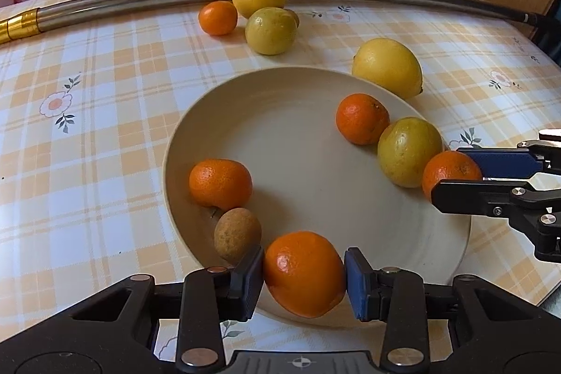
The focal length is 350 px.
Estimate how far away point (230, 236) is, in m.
0.17
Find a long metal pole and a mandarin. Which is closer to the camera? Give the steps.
Long metal pole: pixel (37, 21), depth ≈ 27.5 cm
Mandarin: pixel (302, 269), depth ≈ 13.6 cm
Comparison: 13.6 < 27.5
Closer: mandarin
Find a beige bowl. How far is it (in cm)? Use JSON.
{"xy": [271, 120], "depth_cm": 25.6}
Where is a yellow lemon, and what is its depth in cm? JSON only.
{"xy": [382, 61], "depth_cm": 27.0}
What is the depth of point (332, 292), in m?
0.14
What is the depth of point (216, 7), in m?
0.30
